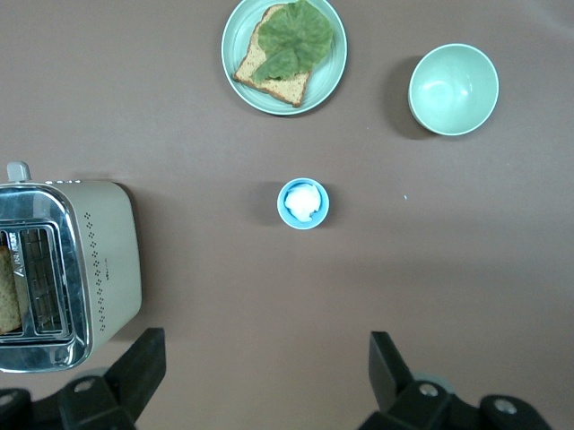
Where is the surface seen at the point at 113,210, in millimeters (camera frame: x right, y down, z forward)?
(-272, -14, 533)

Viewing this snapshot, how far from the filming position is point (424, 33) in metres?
0.564

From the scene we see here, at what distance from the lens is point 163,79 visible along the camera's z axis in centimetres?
57.8

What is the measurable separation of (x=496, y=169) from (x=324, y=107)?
313 mm

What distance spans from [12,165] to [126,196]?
160 millimetres

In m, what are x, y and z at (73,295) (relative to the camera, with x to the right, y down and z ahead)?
(-0.281, 0.100, 0.449)

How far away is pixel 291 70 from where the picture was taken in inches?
21.47

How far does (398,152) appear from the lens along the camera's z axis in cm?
58.9

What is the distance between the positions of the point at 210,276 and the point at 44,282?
24.7cm

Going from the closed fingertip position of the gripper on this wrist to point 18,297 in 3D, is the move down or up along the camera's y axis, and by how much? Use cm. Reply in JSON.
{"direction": "down", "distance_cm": 4.2}

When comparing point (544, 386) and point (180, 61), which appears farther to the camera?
point (544, 386)

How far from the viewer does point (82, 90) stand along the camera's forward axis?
0.581 metres

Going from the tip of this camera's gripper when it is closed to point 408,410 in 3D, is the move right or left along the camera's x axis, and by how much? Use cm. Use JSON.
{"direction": "right", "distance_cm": 4.3}

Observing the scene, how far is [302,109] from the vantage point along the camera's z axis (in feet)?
1.846

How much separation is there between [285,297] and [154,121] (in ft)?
1.248

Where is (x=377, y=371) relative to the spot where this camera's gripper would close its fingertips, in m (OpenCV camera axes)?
(0.045, -0.002, -0.028)

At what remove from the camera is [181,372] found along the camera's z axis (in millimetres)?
643

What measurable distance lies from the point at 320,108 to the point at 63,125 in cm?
44.0

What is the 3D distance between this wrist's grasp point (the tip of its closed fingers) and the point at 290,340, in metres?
0.495

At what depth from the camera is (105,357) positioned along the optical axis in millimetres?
641

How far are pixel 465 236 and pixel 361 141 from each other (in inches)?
9.67

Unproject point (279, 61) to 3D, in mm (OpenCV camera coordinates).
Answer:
(-16, -247, 543)

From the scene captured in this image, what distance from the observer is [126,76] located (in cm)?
57.8

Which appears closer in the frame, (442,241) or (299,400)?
(442,241)

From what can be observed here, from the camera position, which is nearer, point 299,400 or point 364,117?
point 364,117
